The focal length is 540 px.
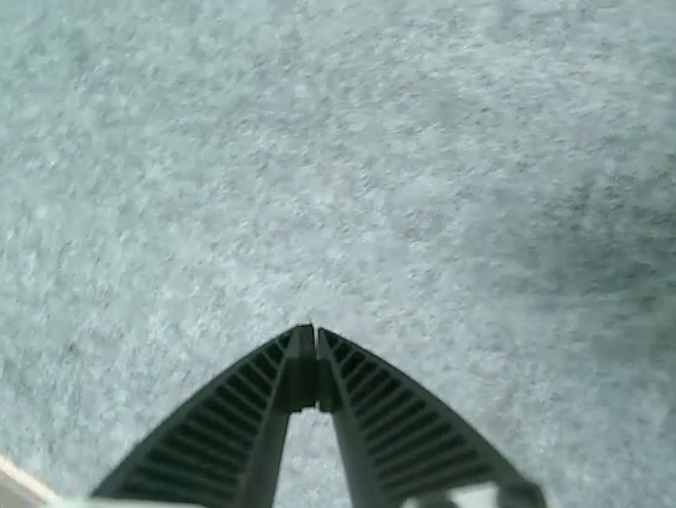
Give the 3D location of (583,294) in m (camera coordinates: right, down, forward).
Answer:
(0.090, 0.015, 0.201)

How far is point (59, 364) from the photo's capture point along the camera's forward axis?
0.821ft

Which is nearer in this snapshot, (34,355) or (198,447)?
(198,447)

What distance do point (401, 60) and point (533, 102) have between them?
51 millimetres

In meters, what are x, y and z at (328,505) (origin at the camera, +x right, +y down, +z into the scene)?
(-0.004, 0.102, 0.225)

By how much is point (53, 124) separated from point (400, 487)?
235mm

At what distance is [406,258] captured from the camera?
0.703 ft

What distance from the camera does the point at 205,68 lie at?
232mm

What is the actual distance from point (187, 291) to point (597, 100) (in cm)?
17.8

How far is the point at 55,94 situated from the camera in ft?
0.815

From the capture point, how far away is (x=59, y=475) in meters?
0.253

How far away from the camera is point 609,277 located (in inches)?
7.83

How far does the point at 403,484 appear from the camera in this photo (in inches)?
3.28

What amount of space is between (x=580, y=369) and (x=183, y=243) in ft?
0.544

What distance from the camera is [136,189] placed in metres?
0.238

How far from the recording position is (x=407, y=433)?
0.095 meters

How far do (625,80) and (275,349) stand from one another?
15.9 cm

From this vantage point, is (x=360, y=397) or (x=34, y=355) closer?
(x=360, y=397)

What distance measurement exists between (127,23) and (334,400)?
204mm

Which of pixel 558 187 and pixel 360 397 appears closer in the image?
pixel 360 397

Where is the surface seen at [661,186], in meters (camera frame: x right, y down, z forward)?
(0.115, -0.024, 0.194)
